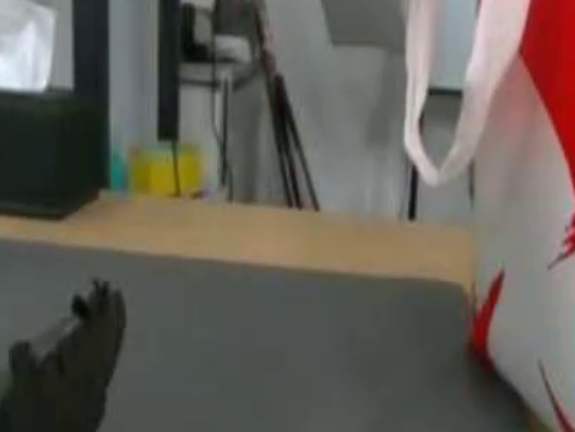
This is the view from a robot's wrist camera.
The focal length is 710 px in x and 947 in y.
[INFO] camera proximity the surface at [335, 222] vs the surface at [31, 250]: The surface at [31, 250].
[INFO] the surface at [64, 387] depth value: 10.0cm.
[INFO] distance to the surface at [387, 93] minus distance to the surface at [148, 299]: 250.6cm.
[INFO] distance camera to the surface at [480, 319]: 44.6cm.
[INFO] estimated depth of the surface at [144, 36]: 147.7cm.
